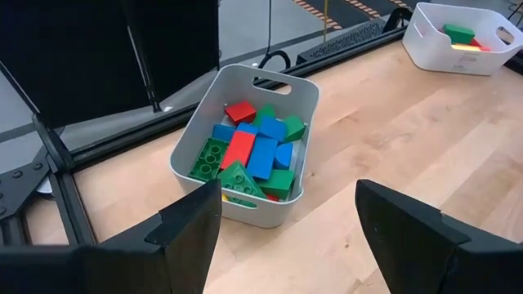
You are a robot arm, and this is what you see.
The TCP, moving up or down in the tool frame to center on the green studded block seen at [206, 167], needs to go 8 cm down.
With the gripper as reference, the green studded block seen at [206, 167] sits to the left.
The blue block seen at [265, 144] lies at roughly 35 cm from the camera.
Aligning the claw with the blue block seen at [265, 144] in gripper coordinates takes 1 cm left and 6 cm down.
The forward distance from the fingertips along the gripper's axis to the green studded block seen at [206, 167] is 21 cm.
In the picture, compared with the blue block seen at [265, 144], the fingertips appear lower.
